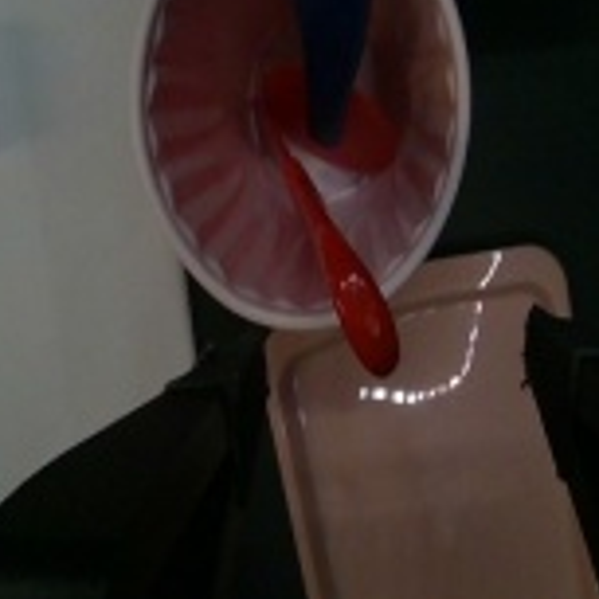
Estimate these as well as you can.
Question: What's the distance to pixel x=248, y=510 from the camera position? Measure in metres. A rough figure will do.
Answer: 0.34 metres.

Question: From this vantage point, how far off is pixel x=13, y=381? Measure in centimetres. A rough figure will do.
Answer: 34 centimetres.

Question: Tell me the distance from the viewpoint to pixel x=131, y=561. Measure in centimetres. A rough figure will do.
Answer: 8 centimetres.

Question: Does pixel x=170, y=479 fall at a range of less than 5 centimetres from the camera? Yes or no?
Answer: No.

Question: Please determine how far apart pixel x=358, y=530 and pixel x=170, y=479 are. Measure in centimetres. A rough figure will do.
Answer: 26 centimetres.

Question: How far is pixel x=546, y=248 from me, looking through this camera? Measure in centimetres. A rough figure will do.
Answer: 28 centimetres.

